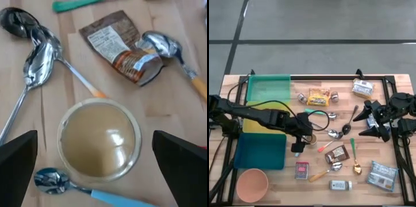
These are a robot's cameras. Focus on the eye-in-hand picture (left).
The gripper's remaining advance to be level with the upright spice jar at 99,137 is 1.6 cm.
